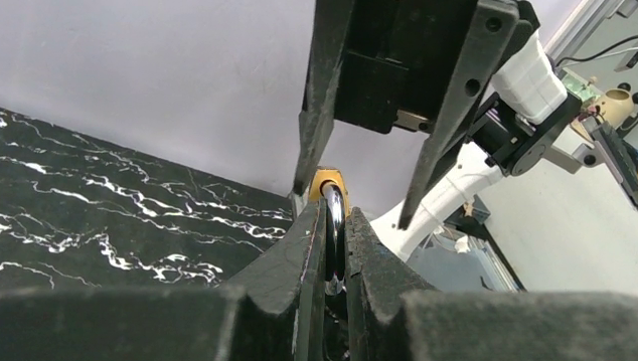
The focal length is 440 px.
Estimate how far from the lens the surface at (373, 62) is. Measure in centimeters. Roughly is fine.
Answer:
around 24 centimeters
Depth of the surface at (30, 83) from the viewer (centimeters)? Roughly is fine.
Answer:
around 69 centimeters
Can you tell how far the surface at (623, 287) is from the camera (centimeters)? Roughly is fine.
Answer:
around 208 centimeters
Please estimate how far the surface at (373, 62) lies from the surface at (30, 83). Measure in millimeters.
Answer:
around 657 millimeters
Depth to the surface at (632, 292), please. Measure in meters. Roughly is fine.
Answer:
around 2.04 meters
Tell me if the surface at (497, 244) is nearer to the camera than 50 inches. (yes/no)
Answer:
no
